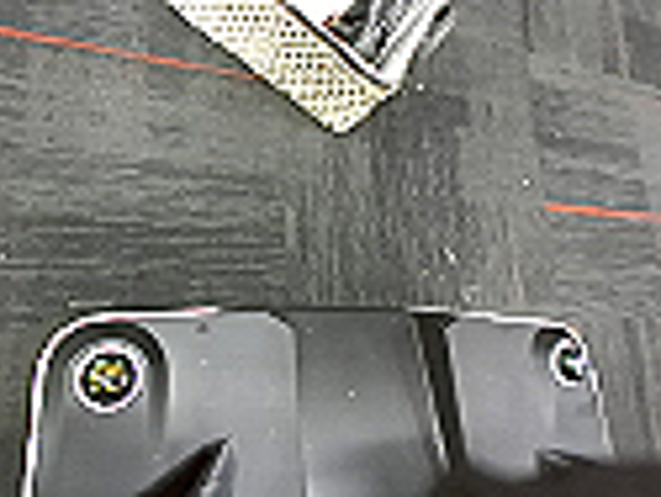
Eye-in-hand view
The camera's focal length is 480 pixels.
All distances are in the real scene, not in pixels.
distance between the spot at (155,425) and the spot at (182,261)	0.351 metres
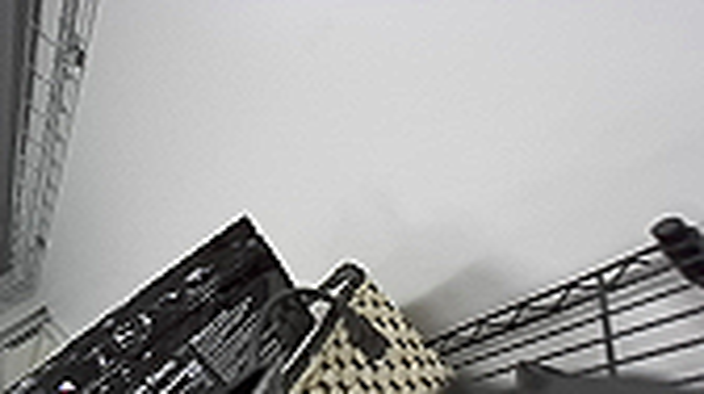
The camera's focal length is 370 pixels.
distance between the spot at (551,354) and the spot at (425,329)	0.163 metres
